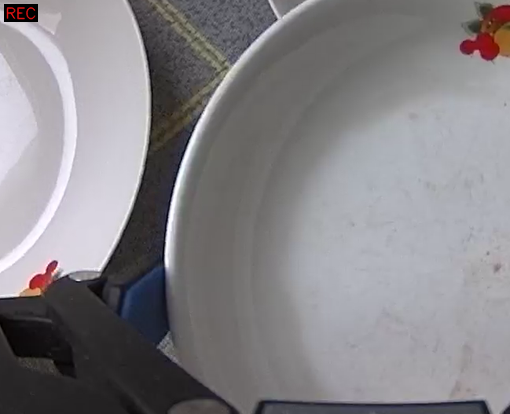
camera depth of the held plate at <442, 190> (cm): 16.3
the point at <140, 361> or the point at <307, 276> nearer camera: point at <140, 361>
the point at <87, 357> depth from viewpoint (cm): 8.2
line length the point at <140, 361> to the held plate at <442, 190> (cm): 11.3
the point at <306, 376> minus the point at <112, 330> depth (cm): 6.3
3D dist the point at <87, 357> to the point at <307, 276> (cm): 8.3
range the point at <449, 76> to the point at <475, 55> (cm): 1.1
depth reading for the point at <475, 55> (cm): 16.3
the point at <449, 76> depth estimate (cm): 16.5
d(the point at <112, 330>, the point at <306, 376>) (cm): 7.6
